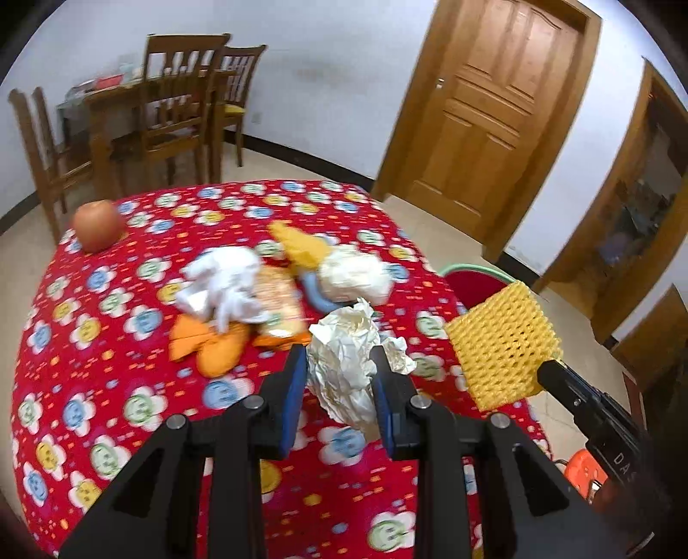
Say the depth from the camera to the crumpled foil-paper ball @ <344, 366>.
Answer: roughly 9.5 centimetres
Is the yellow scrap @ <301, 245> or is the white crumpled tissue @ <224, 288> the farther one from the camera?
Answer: the yellow scrap
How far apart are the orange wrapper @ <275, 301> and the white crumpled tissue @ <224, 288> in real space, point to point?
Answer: roughly 5.2 centimetres
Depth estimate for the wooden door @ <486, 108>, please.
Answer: roughly 121.5 centimetres
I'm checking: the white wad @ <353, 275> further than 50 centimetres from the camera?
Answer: nope
